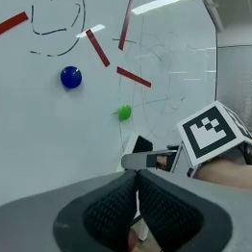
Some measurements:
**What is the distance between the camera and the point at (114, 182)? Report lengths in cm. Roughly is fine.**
9

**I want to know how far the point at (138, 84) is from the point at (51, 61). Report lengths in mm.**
171

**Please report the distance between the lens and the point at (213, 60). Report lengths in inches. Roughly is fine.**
30

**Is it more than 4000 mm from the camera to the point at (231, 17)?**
Nope.

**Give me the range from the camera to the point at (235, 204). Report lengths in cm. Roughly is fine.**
6

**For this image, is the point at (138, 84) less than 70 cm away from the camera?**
Yep.

